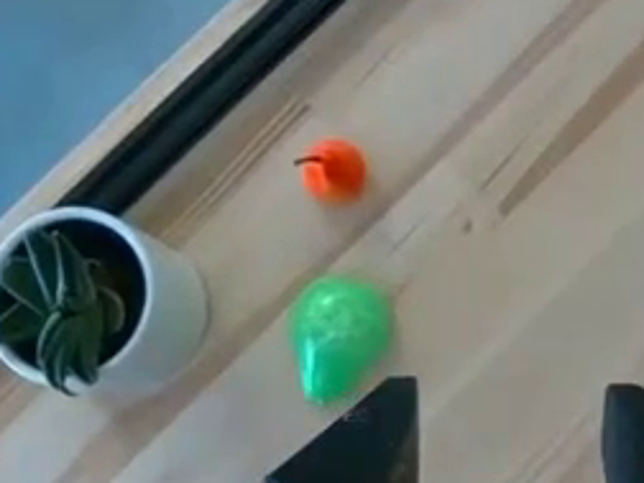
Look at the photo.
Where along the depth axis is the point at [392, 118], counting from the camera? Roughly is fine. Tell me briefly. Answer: Estimated at 43 centimeters.
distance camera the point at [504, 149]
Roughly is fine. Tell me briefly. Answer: It's roughly 41 centimeters from the lens.
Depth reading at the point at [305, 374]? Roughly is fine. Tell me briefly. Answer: Roughly 40 centimeters from the viewpoint.
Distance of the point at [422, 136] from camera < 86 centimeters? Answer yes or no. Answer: Yes.
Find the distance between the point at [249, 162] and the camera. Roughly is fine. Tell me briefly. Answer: Roughly 43 centimeters from the viewpoint.
